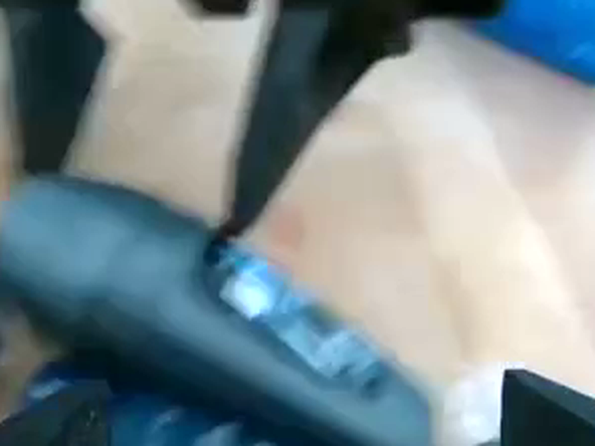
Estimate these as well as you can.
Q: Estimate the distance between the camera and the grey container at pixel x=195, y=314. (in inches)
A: 5.1
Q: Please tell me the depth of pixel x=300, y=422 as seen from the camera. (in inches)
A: 5.2
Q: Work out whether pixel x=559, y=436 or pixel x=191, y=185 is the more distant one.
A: pixel x=191, y=185
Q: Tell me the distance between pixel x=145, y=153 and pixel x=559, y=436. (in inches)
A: 6.8
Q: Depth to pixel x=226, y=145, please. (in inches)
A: 9.6
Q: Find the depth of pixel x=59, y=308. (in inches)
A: 5.0
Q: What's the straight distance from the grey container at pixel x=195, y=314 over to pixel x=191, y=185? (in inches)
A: 3.8
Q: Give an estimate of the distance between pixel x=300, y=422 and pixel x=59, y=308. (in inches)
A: 2.2
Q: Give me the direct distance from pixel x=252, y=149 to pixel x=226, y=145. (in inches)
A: 3.3
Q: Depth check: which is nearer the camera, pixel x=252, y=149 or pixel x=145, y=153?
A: pixel x=252, y=149
